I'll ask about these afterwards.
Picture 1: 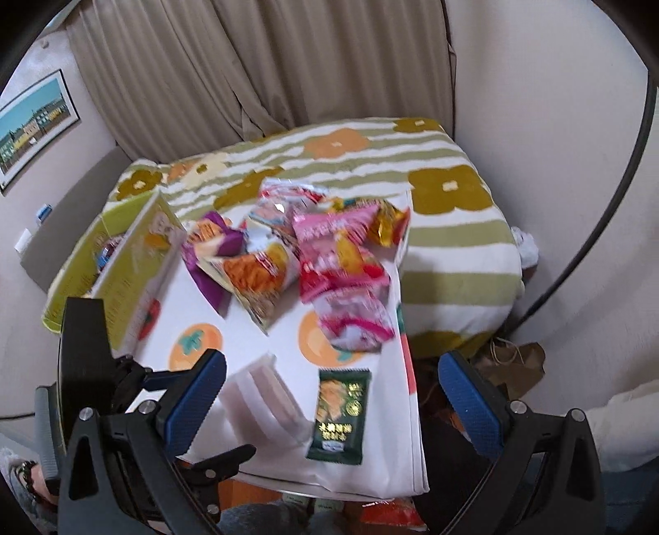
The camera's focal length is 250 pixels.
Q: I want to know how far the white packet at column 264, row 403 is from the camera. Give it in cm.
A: 20.9
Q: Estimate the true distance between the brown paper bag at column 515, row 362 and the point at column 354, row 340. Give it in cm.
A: 61.8
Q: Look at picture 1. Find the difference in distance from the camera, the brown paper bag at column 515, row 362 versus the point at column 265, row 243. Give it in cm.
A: 26.6
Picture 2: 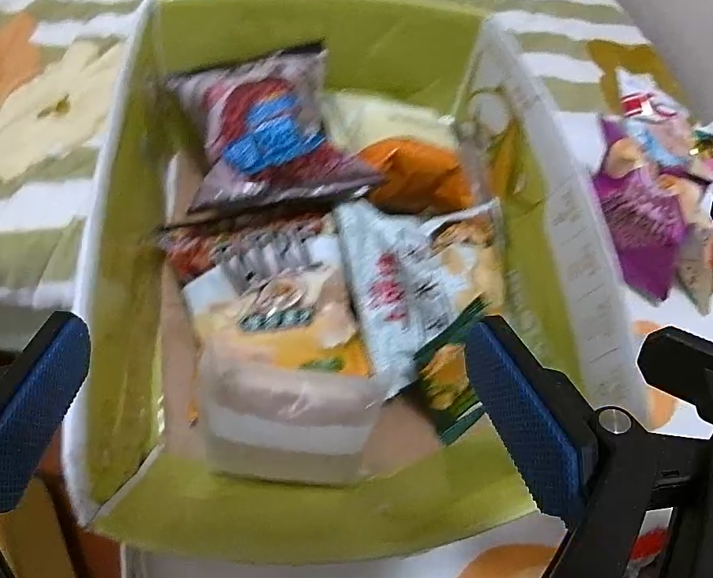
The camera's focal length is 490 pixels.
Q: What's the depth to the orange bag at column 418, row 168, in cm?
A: 31.1
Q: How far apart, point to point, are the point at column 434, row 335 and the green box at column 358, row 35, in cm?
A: 21.2
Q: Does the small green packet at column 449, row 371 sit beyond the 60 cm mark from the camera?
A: no
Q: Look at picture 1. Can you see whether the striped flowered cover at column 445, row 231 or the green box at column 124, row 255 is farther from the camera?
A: striped flowered cover
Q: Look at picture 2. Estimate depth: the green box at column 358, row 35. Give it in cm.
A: 31.0
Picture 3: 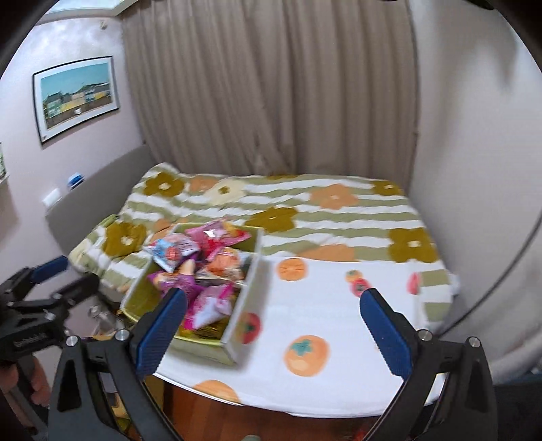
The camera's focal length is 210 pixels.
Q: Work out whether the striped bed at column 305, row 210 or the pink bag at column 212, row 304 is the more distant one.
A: striped bed
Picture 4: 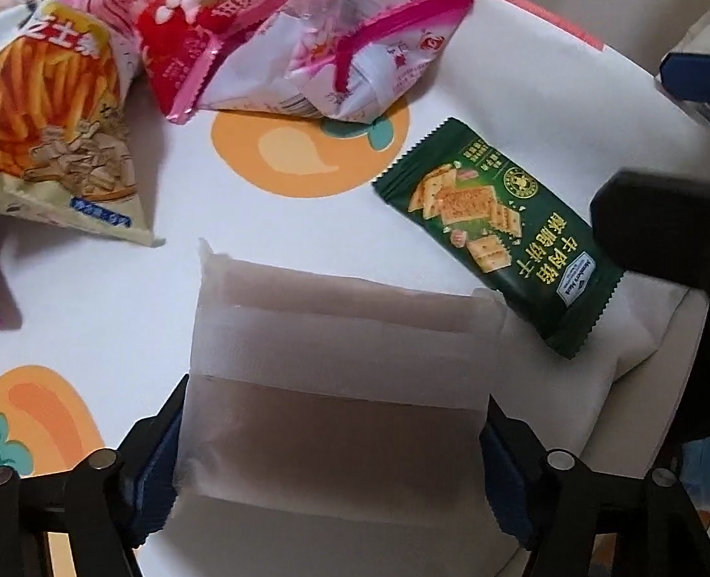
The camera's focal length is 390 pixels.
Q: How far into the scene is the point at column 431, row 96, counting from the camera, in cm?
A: 14.5
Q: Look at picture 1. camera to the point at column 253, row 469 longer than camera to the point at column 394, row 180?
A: no
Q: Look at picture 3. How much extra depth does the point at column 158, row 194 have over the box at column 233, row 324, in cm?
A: 88.8
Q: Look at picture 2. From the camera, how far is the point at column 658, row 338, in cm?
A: 11.5
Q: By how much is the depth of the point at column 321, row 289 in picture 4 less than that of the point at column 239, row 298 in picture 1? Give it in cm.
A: 19.7
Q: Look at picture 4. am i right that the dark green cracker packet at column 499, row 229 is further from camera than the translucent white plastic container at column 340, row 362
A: yes
